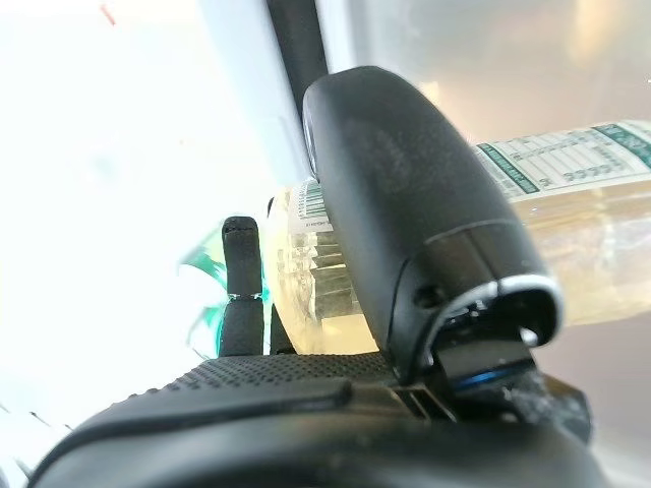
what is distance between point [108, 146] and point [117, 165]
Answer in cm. Roughly 1.6 cm in a straight line.
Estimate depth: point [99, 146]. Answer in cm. 25.8 cm.
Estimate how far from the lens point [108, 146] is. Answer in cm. I'd say 26.4 cm.
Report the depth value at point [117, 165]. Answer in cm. About 27.3 cm.
